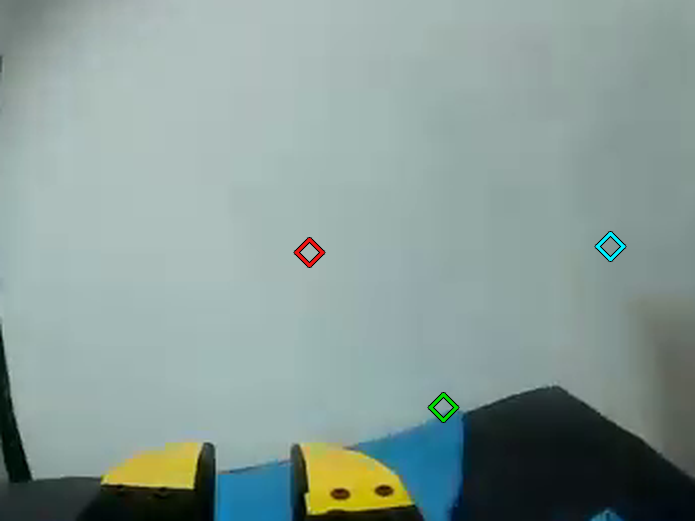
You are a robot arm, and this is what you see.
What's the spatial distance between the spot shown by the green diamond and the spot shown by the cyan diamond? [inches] About 14.5 in, straight-line.
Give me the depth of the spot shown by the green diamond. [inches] 25.0 in.
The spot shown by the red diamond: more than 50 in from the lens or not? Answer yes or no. No
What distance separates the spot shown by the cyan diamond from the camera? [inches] Close to 23.3 in.
